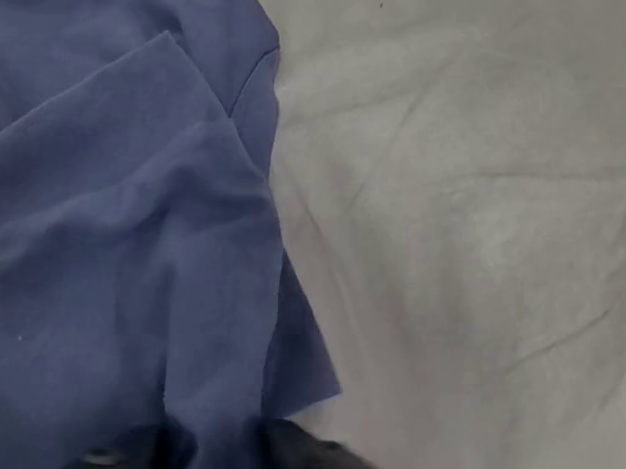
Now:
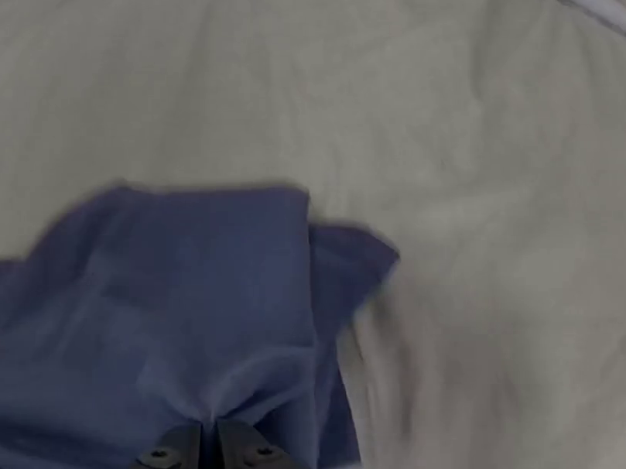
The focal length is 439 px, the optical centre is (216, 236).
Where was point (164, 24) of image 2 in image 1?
out of view
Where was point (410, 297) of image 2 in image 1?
[370, 148]
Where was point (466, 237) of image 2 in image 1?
[428, 75]
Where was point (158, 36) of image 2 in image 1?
out of view
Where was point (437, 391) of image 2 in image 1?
[431, 267]
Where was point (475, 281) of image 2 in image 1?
[450, 124]
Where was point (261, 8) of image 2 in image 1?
out of view
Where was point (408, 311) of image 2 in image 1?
[371, 165]
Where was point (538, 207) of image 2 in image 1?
[505, 44]
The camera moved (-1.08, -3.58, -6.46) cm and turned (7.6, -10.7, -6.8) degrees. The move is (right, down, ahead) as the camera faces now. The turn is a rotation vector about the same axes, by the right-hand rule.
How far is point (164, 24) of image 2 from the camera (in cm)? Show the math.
Same point in image 1: out of view, so can't triangulate
Depth ≈ 44.1 cm
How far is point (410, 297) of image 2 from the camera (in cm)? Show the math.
Same point in image 1: (370, 148)
Lens distortion: too large to triangulate
Depth ≈ 21.2 cm
